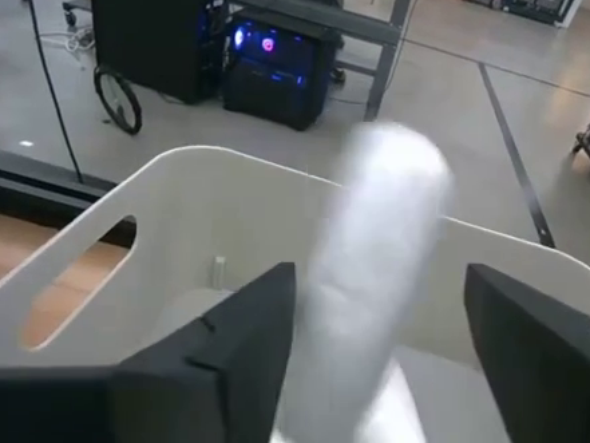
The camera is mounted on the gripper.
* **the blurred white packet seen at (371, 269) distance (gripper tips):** 0.5cm
